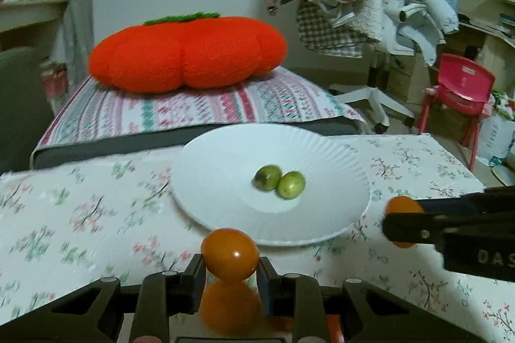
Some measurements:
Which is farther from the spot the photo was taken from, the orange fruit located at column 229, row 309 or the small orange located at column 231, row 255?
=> orange fruit
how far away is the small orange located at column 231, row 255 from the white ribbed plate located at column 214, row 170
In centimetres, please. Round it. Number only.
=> 19
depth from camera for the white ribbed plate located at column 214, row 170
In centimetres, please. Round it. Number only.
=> 32
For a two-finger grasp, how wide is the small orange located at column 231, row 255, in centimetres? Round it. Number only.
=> 3
